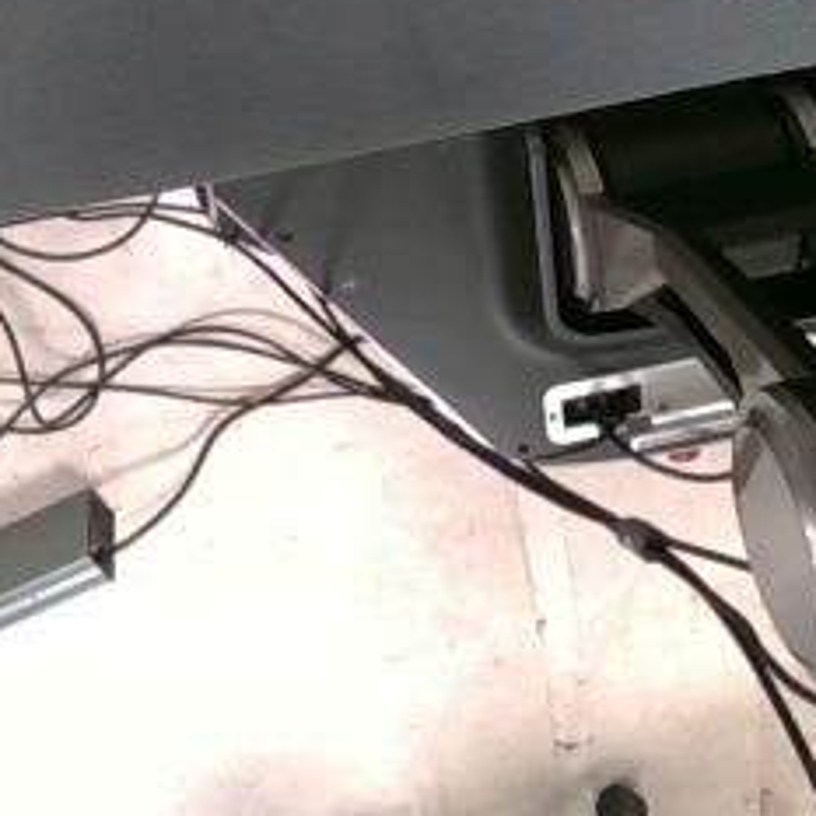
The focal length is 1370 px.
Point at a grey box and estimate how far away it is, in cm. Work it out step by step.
Pixel: (47, 558)
Edge pixels: (0, 530), (34, 610)
Apparent size = √((34 - 0)² + (610 - 530)²) = 87 px
Actual size ≈ 9.4 cm
Depth = focal length · actual size / apparent size = 1370 · 9.4 / 87 = 148.0 cm
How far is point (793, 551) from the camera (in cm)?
52.6
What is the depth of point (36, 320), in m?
1.32
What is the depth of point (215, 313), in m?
1.34
